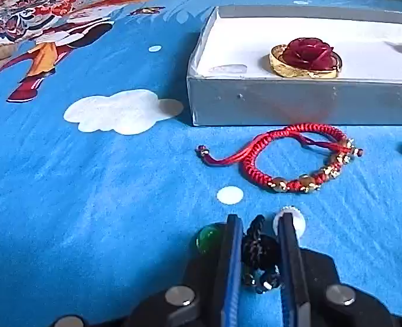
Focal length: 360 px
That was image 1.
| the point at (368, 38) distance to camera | 0.318 m |
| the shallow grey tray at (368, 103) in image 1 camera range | 0.198 m |
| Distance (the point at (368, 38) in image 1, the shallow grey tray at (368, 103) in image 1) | 0.163 m |
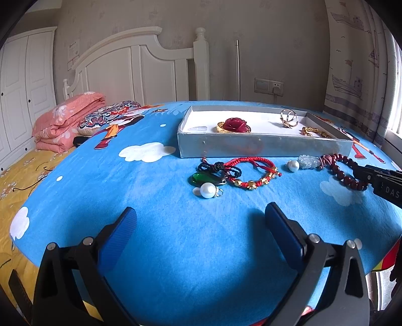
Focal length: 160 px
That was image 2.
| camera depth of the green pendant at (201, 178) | 0.150 m |
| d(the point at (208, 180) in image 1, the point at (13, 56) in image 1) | 0.327 m |
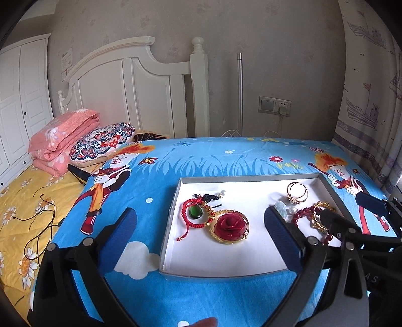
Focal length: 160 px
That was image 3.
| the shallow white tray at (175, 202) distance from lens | 0.231 m |
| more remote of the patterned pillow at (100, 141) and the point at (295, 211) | The patterned pillow at (100, 141) |
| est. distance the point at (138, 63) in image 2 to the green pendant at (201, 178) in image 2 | 1.030 m |
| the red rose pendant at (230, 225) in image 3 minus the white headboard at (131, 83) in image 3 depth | -0.580 m |
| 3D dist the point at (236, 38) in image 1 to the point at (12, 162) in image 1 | 0.222 m |
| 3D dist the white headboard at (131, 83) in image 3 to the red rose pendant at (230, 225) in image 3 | 0.938 m |
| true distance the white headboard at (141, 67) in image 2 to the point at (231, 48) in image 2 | 0.581 m |
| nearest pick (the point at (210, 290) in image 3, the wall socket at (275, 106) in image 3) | The point at (210, 290) in image 3 |
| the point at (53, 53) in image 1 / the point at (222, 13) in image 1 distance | 0.189 m |
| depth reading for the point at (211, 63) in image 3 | 0.664 m |
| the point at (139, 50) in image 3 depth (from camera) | 0.650 m |
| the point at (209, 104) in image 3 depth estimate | 0.788 m |
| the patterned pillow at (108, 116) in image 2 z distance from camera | 0.589 m |
